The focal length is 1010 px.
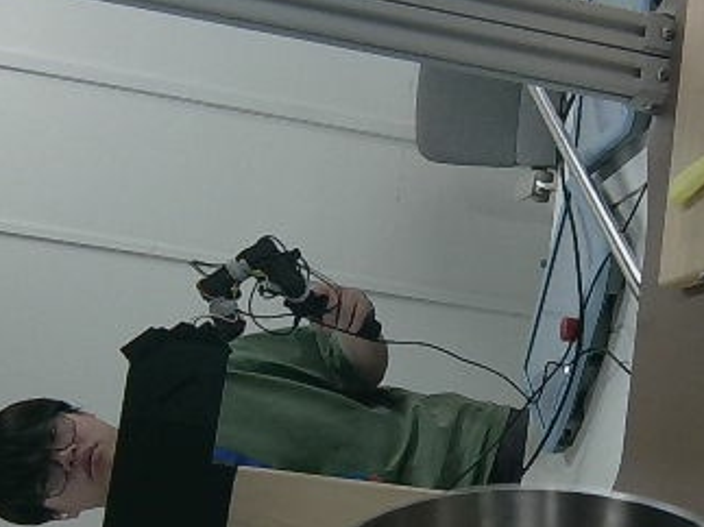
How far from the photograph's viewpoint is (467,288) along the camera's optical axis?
2.67 metres

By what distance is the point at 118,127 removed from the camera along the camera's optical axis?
267.4cm

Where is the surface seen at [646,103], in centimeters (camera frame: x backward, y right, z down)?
(-74.3, 21.6, -11.8)

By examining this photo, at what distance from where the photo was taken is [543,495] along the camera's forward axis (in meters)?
0.22

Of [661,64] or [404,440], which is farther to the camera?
[404,440]

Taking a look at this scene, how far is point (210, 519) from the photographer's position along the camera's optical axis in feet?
4.15

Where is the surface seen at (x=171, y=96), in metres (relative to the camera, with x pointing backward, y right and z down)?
(-2.693, -0.455, -0.420)

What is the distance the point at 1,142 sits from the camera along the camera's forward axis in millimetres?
2646

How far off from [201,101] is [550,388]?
5.611 ft

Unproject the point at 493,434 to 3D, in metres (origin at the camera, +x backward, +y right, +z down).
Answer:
(-1.611, 0.228, 0.276)

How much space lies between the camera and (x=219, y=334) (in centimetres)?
132.0

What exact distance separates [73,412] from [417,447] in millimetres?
552

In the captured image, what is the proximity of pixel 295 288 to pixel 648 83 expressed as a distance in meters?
0.72

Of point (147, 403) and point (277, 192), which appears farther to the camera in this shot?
point (277, 192)

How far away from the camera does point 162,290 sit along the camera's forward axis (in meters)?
2.60

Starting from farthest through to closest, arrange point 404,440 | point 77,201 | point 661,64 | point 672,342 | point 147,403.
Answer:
point 77,201, point 404,440, point 147,403, point 661,64, point 672,342

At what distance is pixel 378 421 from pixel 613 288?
689 millimetres

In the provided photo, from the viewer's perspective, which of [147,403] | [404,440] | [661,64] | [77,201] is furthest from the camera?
[77,201]

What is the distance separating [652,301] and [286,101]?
208.5 cm

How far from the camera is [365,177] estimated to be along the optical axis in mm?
2700

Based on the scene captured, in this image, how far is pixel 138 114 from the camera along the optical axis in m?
2.68

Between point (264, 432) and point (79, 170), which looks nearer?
point (264, 432)

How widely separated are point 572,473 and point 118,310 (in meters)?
1.66
